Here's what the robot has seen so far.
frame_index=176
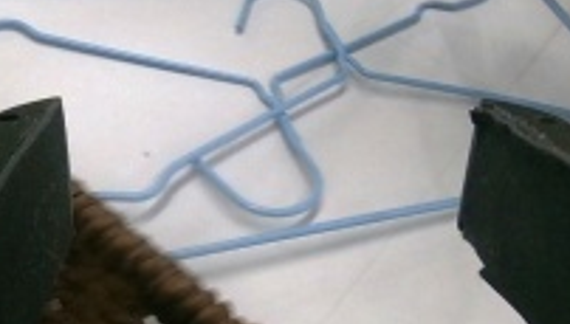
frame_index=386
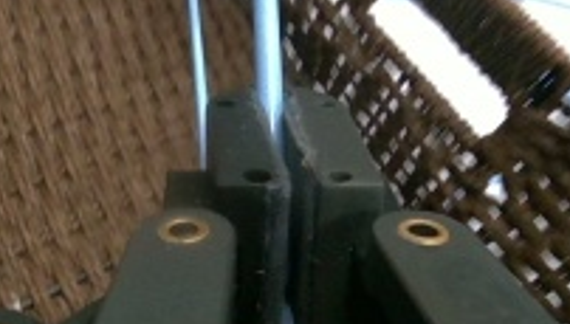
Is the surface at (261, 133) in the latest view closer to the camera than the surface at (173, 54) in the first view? yep
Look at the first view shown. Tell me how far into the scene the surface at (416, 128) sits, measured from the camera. 34.9 cm
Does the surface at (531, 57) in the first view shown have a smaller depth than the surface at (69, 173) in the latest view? nope
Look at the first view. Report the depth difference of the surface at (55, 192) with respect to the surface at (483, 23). -33.6 cm
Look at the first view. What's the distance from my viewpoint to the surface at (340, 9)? 41.5 cm
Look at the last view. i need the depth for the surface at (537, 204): 24.2 cm
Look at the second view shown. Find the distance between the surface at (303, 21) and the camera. 30.7 cm
